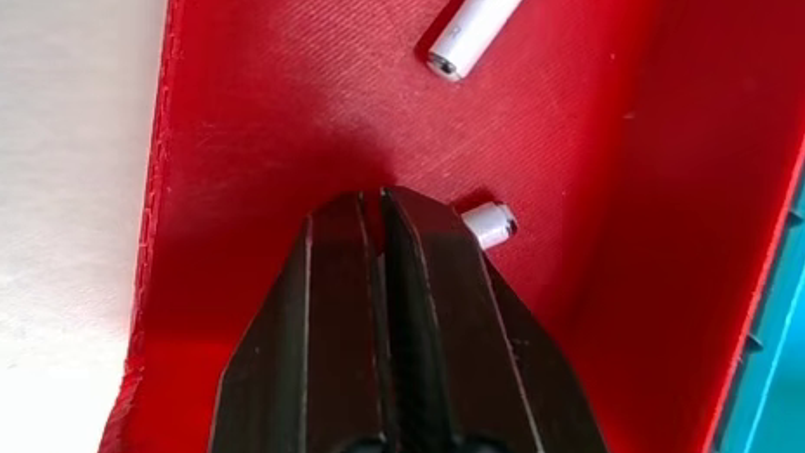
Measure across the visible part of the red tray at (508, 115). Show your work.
True span ≈ 8.6 cm
Edges: (164, 64), (799, 159)
Span in pixels = √((799 - 164)² + (159 - 64)²) = 642 px
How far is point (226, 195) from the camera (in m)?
0.104
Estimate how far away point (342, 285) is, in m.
0.069
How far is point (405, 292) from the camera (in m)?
0.073
